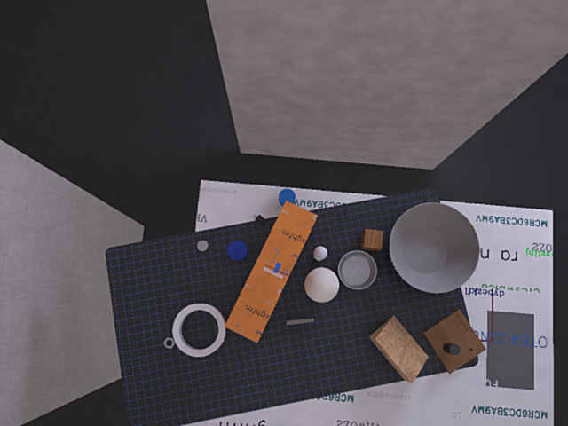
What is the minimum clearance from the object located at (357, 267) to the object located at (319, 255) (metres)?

0.03

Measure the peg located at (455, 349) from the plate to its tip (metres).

0.04

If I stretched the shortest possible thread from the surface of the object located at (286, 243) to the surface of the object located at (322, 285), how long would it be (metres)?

0.03

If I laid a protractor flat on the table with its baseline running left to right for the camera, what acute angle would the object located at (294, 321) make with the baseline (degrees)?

6

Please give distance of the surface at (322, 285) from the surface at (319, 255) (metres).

0.07

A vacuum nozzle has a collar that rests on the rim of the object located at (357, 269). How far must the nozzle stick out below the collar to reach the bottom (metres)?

0.02

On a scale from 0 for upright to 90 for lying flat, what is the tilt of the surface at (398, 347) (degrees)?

44

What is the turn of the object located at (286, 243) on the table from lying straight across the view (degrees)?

64

